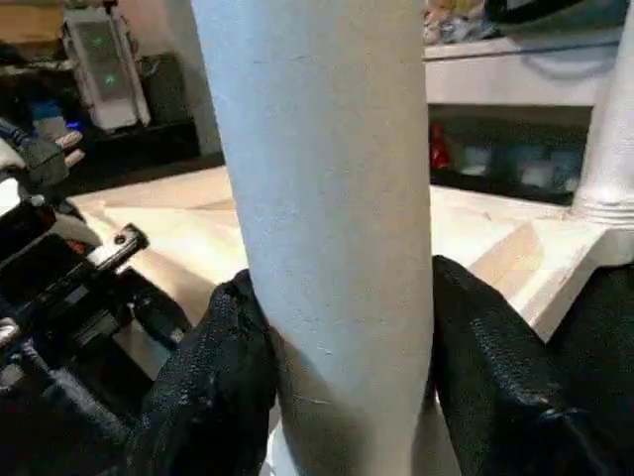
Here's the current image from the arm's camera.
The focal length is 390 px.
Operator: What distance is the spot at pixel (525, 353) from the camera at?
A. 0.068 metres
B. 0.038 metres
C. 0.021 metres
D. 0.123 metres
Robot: A
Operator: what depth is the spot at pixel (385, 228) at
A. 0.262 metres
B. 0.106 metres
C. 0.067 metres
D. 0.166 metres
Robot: C
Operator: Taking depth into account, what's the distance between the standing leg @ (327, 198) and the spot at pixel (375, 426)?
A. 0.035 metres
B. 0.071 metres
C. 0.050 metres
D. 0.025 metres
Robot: C
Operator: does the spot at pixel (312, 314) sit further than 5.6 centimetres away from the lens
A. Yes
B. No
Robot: A
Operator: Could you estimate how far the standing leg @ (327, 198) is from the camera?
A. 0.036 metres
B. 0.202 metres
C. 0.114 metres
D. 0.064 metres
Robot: D
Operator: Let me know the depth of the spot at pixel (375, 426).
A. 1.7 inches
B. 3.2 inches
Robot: B
